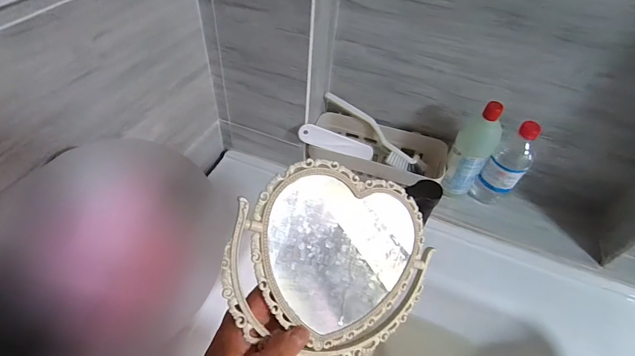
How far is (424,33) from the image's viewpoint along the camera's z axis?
57.2 centimetres

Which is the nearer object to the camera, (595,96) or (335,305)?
(335,305)

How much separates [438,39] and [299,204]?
425mm

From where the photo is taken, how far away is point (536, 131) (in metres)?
0.548

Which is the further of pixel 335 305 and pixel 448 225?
pixel 448 225

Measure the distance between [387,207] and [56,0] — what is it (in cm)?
39.2

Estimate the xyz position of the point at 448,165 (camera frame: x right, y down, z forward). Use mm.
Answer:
(236, -24, 640)

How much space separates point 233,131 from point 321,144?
0.645ft

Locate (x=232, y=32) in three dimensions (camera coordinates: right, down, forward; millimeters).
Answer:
(-139, -238, 578)

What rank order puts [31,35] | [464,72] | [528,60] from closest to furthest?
1. [31,35]
2. [528,60]
3. [464,72]

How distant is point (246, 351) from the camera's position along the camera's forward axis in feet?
0.918

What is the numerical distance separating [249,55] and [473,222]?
524 millimetres

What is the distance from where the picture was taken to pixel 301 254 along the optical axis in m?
0.293

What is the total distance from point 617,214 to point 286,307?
2.017ft

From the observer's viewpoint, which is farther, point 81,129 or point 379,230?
point 81,129

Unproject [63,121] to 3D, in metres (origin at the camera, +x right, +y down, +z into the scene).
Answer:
(-0.296, -0.067, 0.413)

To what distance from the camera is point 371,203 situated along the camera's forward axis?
32.2 centimetres

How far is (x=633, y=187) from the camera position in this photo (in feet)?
1.873

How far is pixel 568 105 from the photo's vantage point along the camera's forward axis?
0.554m

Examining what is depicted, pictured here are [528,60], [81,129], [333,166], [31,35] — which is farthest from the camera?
[528,60]

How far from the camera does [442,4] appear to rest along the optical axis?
532 mm

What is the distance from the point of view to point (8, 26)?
33.0 centimetres

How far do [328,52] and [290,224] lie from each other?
44.1 cm
